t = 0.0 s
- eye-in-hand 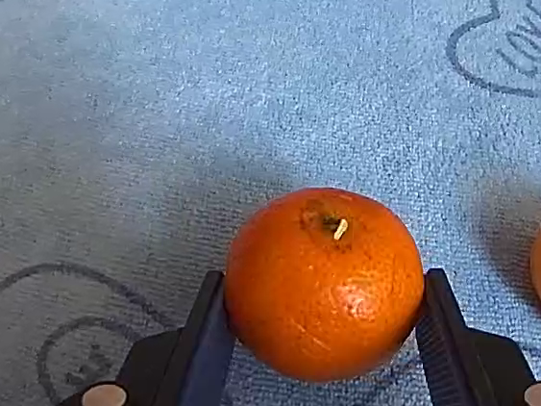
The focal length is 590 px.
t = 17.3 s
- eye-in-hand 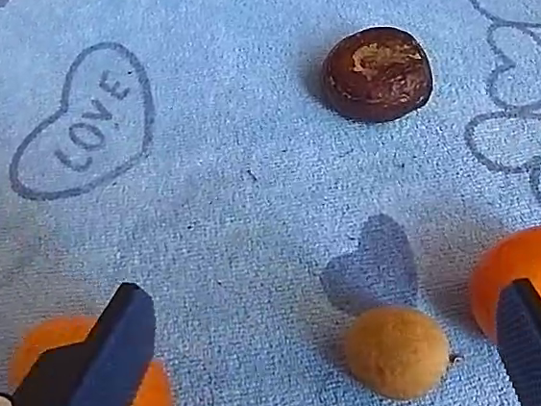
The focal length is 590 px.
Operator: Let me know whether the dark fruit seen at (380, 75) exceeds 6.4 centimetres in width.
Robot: No.
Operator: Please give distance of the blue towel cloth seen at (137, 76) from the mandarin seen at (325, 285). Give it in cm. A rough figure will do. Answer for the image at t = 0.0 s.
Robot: About 11 centimetres, straight-line.
